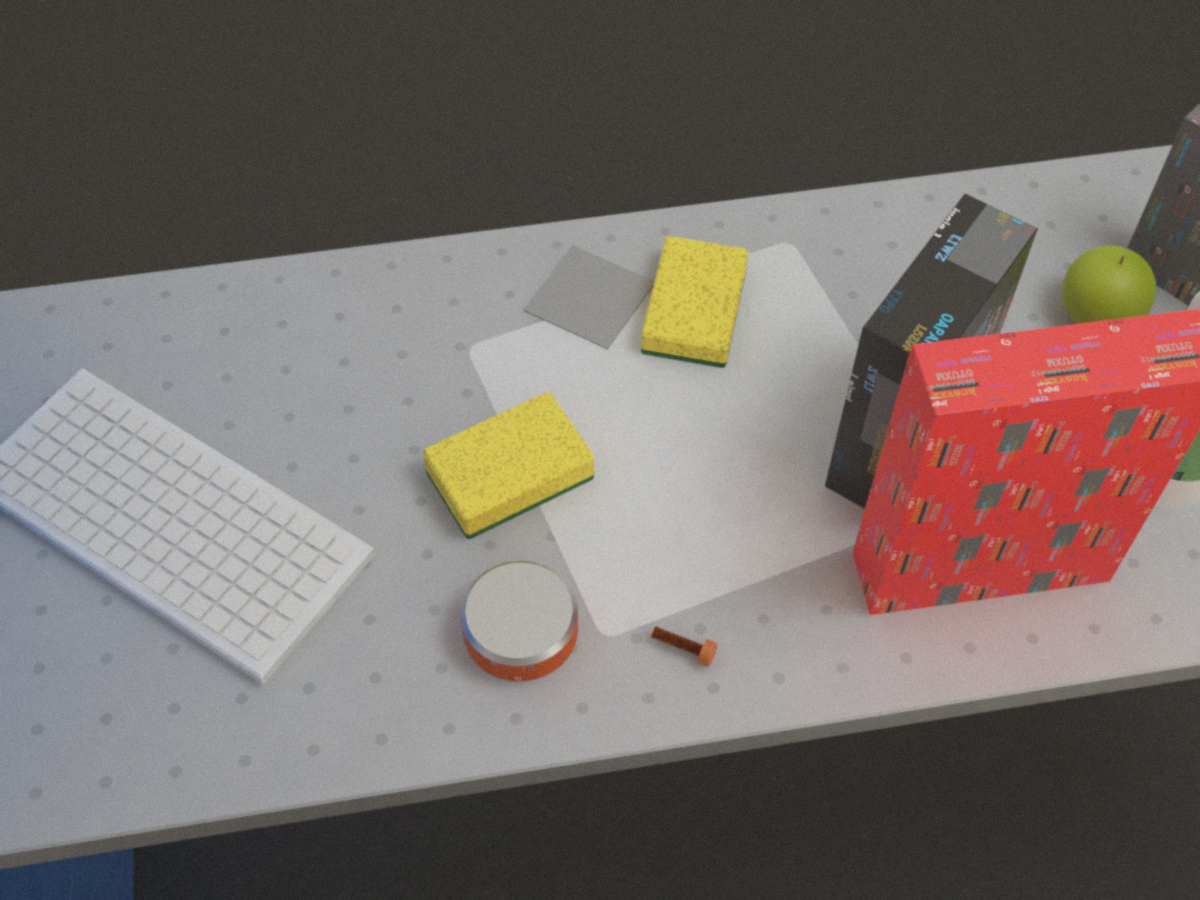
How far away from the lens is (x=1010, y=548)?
3.609ft

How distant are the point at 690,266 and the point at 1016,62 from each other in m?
1.261

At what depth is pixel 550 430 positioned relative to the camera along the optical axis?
1207 mm

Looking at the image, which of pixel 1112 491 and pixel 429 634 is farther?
pixel 429 634

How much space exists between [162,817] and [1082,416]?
66.8 centimetres

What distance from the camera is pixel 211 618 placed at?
1.134 meters

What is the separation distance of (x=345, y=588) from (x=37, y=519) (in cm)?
24.4

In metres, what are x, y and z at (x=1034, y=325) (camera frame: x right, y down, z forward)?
(0.365, -0.105, 1.307)

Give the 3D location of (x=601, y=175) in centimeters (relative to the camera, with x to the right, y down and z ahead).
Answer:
(0.2, -39.2, 222.1)

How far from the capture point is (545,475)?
3.885 ft

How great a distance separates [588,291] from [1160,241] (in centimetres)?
48.0

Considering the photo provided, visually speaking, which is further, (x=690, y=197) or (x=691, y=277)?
(x=690, y=197)

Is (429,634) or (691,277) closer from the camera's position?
(429,634)

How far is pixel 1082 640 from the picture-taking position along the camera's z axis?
1.146 metres

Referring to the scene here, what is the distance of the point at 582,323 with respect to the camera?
4.272 feet

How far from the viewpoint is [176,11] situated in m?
2.404

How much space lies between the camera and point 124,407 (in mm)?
1236
